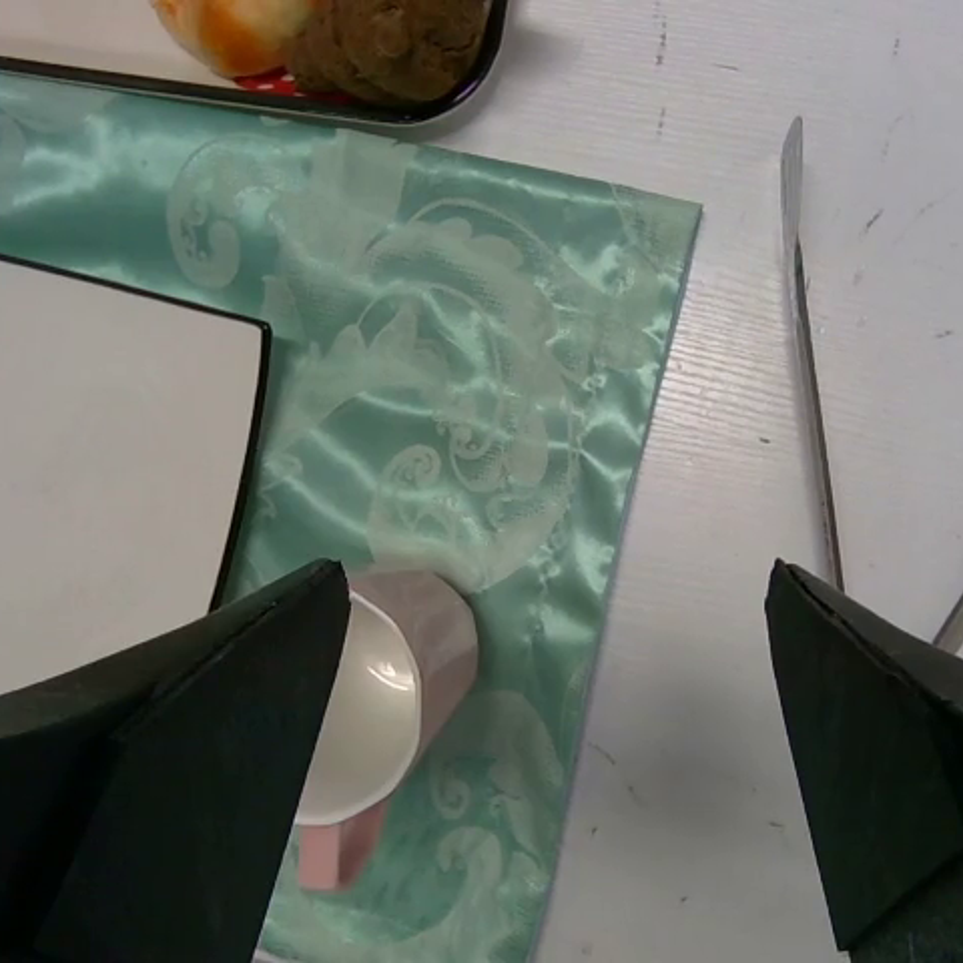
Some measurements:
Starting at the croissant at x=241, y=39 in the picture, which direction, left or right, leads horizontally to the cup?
right

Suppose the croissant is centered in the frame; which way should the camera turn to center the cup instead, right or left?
right

